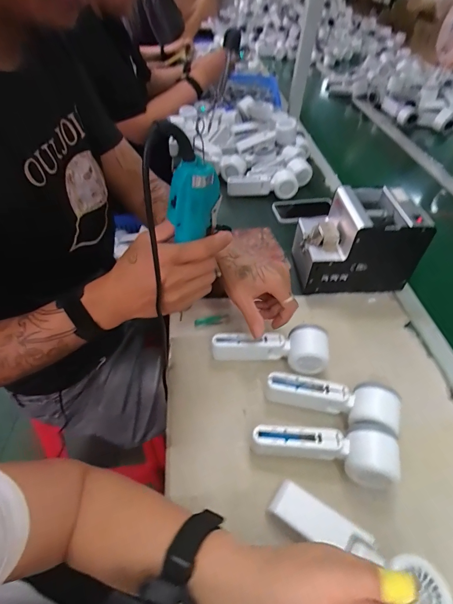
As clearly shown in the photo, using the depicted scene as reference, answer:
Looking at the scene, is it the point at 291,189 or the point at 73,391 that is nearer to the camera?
the point at 73,391

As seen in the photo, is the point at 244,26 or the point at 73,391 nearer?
the point at 73,391

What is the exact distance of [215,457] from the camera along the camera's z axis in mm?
404

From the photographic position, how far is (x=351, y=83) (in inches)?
48.60

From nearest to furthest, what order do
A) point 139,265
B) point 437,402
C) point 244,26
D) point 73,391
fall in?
point 139,265 < point 437,402 < point 73,391 < point 244,26

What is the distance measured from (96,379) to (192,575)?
15.92 inches

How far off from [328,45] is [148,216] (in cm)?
167.3

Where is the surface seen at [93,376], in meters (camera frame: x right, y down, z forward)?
(-0.235, 0.132, 0.592)

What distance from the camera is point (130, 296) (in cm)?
37.4

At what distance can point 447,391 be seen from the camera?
18.63 inches

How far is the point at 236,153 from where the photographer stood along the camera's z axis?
847 mm

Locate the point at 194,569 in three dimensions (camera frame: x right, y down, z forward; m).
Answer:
(-0.024, 0.199, 0.250)

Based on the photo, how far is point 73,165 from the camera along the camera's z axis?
17.81 inches

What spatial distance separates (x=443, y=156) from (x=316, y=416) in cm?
114.3

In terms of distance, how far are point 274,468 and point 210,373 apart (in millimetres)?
149

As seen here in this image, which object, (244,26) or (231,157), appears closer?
(231,157)

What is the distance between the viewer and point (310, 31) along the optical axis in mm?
922

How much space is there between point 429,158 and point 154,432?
4.113 ft

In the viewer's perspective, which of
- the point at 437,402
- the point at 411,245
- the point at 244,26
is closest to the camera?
the point at 437,402

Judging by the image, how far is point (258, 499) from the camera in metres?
0.375

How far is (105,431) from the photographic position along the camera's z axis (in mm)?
591

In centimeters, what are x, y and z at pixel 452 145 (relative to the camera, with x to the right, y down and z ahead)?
(76.2, -52.8, 113.3)

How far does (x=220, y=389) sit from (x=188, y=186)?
10.85 inches
